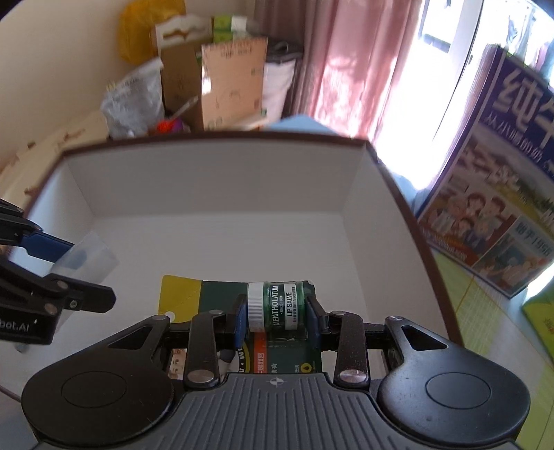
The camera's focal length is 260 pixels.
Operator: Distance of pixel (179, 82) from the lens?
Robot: 0.833 meters
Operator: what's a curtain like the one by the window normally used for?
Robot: it's for blocking light and giving some privacy.
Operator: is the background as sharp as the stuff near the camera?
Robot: no, the background looks softer and a bit blurry.
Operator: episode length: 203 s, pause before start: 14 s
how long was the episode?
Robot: 203 seconds
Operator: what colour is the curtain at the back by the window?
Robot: it's a dusty pink.
